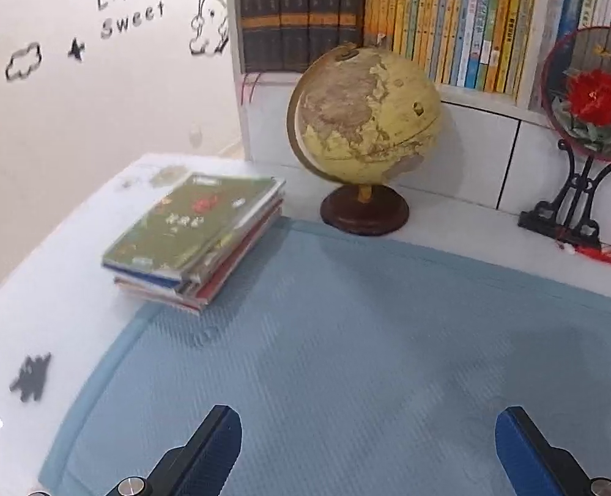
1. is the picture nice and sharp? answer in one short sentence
no, it looks a bit soft and blurry.
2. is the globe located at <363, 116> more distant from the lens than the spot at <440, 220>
No
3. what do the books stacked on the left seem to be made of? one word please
paper
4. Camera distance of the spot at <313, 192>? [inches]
Roughly 25.6 inches
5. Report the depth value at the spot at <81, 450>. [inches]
Roughly 12.3 inches
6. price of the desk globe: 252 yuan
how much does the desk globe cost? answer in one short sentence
the desk globe costs 252 yuan.
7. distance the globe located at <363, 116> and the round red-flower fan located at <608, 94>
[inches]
Roughly 13.4 inches
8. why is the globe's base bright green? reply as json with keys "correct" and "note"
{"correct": false, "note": "the globe's base is dark brown, not bright green"}
